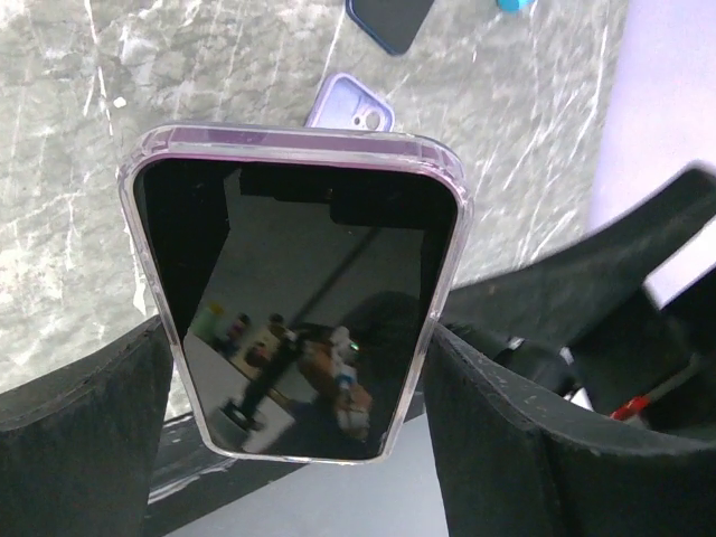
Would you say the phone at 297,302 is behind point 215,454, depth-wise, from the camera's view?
No.
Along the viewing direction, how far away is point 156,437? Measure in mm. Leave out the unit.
120
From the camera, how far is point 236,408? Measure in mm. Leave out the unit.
151
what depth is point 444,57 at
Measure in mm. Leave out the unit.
449
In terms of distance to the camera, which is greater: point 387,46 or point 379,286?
point 387,46
